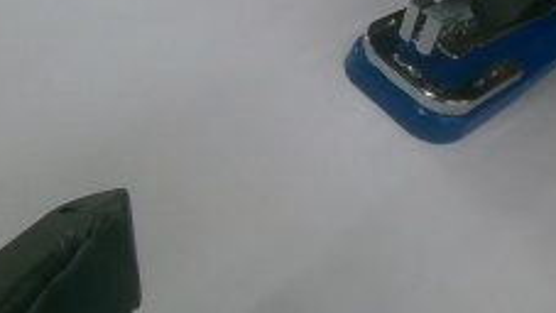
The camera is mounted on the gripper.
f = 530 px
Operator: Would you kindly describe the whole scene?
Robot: A blue object with shiny metal parts, which looks like a stapler, enters from the upper right on a plain, pale surface. A dark, tapered gripper finger reaches in from the lower left, and the area between them is empty.
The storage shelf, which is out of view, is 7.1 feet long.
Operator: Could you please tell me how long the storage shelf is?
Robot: The storage shelf is 7.1 feet long.
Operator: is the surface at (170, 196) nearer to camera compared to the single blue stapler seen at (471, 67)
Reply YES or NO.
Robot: YES
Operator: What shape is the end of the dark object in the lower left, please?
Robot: It tapers to a blunt, wedge-like point.
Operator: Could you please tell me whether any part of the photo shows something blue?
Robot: Yes, there is something blue in the photo.
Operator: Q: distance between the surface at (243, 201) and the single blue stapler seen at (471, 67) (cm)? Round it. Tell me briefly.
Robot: Roughly 10cm.
